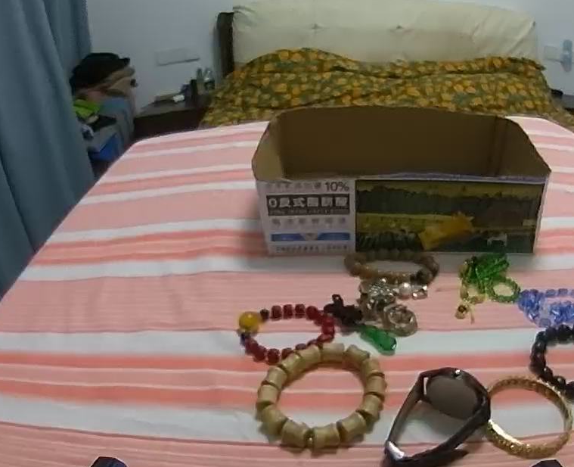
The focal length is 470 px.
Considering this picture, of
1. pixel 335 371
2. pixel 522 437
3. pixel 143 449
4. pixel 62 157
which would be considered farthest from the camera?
pixel 62 157

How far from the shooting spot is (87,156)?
2.030m

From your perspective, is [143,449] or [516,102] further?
[516,102]

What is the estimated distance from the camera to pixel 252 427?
0.923 feet

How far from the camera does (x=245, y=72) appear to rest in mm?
2269

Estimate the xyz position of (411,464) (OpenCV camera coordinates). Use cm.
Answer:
(6.9, 12.6, 22.9)

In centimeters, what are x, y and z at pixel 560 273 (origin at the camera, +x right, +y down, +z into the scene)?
(26.6, 2.9, 40.2)

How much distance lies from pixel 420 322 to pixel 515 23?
2.545m

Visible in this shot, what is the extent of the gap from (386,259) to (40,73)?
1869mm

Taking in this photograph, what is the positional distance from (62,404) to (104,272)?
182mm

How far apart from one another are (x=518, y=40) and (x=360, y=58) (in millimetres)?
916

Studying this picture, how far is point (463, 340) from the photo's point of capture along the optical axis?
13.20 inches

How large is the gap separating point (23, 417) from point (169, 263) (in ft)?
0.708

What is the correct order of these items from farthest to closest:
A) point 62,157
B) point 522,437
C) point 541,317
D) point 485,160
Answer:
point 62,157, point 485,160, point 541,317, point 522,437

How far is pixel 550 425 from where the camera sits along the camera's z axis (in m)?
0.253

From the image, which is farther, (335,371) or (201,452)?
(335,371)

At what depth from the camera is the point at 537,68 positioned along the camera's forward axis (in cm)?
223.8

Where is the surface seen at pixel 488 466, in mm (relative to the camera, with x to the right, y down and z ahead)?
(120, 135, 233)

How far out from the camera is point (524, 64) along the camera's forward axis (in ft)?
7.294

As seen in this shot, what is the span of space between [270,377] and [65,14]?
2.626 metres

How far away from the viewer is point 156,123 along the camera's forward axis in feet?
8.107

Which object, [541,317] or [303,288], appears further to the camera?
[303,288]

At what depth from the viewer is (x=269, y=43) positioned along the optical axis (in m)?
2.330
